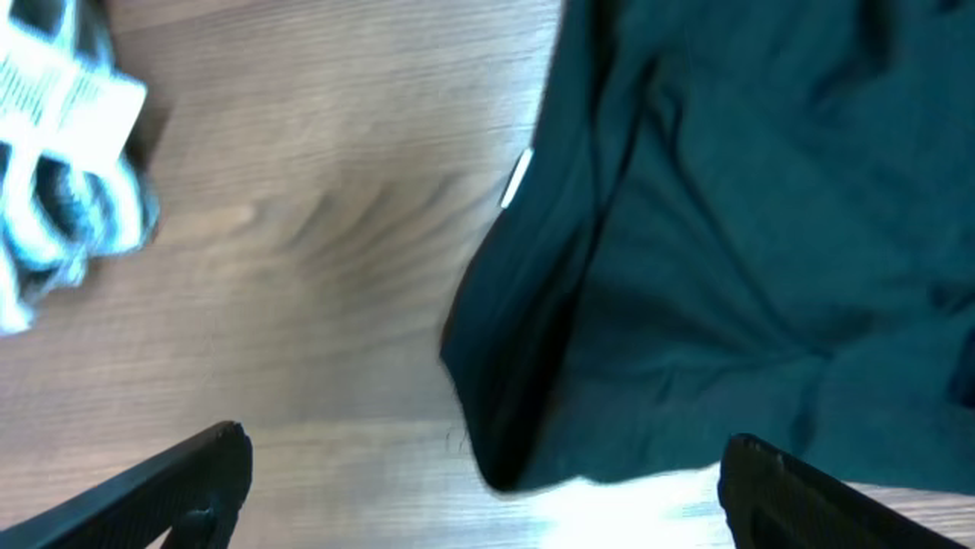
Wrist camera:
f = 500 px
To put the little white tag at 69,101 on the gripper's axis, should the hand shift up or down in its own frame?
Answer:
up
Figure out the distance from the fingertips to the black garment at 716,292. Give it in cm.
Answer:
17.5 centimetres
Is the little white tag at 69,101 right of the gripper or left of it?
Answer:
left
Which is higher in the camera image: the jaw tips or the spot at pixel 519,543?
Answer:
the jaw tips
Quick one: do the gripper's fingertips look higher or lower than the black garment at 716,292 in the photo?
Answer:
lower
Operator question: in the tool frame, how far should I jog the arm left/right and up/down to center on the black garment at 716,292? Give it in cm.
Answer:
right 10.7 centimetres and down 3.6 centimetres
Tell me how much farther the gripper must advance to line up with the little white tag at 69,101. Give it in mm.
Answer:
127 millimetres
